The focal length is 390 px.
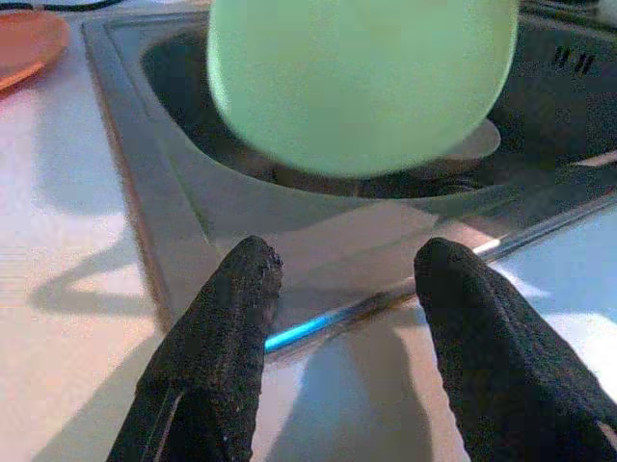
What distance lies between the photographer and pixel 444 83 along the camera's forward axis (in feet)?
0.532

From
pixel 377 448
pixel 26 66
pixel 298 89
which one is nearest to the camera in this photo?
pixel 377 448

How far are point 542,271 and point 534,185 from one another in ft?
0.158

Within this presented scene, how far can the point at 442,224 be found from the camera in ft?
0.480

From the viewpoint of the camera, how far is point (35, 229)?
148 mm

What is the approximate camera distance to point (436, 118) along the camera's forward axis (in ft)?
0.517

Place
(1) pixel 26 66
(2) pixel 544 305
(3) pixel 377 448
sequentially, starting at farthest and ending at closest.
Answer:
(1) pixel 26 66, (2) pixel 544 305, (3) pixel 377 448

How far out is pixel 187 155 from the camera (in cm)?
18.3

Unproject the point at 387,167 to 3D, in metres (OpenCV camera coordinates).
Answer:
(0.030, -0.025, 0.150)

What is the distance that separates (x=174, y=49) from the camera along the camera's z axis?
0.376 meters

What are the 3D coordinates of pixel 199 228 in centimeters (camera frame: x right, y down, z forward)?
(-3.8, -0.2, 13.6)

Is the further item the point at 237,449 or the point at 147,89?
the point at 147,89

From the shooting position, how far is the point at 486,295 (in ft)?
0.235

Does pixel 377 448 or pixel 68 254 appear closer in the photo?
pixel 377 448

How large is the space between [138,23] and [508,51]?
364 millimetres

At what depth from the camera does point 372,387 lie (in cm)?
10.2

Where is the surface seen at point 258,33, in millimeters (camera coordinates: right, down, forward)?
(-23, -89, 172)

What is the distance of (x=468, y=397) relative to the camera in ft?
0.238

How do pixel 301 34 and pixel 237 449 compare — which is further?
pixel 301 34

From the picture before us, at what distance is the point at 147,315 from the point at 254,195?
0.065 metres

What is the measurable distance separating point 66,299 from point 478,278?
0.390 ft

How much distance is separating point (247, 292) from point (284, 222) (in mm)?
68

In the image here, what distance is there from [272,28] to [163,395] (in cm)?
16.2
